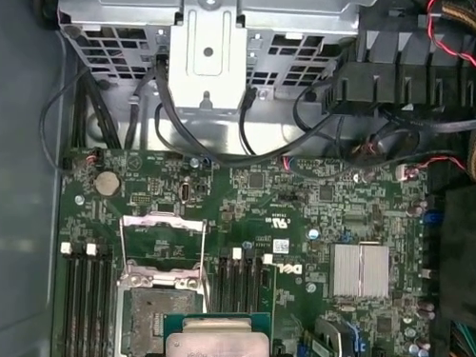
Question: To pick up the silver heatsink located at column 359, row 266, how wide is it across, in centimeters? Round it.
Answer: 5 cm

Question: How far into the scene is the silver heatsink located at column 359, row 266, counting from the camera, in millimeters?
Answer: 300 mm

